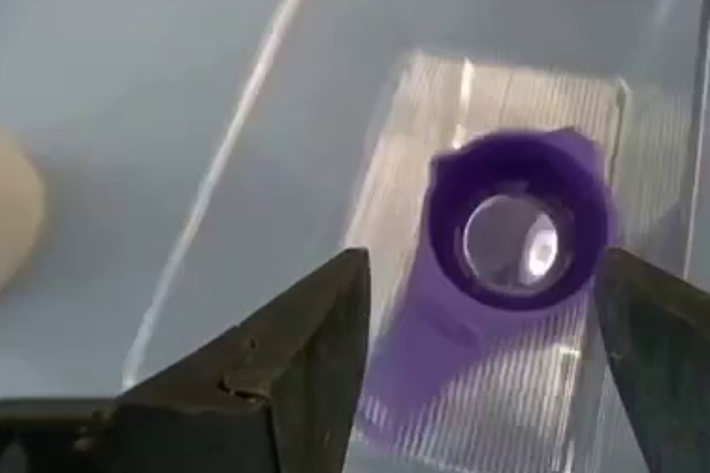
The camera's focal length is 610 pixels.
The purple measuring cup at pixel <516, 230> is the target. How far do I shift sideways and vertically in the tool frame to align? The gripper should go 2.9 centimetres right and 6.5 centimetres down.
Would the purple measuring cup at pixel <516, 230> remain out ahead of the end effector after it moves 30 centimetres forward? no
